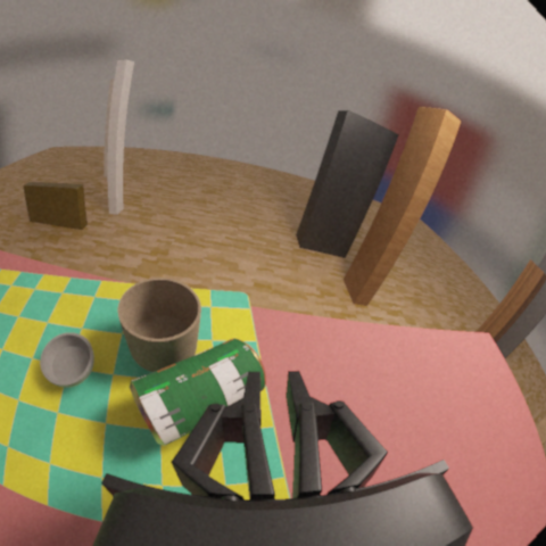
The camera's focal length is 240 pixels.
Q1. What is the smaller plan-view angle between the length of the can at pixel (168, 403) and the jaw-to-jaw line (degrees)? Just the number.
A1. 39

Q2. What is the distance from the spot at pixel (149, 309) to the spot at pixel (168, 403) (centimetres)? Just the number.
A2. 15.0

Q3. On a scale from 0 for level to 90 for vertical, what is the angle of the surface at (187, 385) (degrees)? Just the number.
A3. 5

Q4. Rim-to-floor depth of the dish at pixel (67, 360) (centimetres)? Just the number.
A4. 1.6

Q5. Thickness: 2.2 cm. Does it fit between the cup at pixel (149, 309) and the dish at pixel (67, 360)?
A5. Yes.

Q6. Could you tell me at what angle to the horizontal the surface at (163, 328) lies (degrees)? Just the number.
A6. 0

